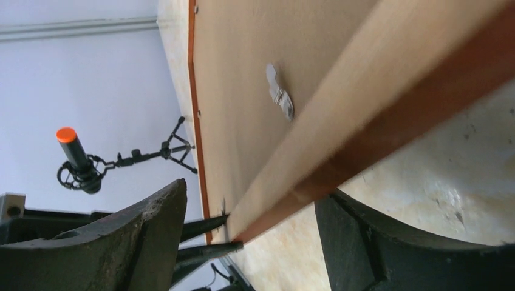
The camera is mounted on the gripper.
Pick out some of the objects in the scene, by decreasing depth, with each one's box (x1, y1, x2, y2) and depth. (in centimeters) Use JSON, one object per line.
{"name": "silver metal piece", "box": [0, 17, 158, 42], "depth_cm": 75.5}
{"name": "black orange cylinder", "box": [56, 127, 101, 194], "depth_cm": 61.1}
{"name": "silver metal piece", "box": [219, 198, 230, 242], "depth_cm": 19.2}
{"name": "silver metal piece", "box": [0, 193, 26, 222], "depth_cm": 14.0}

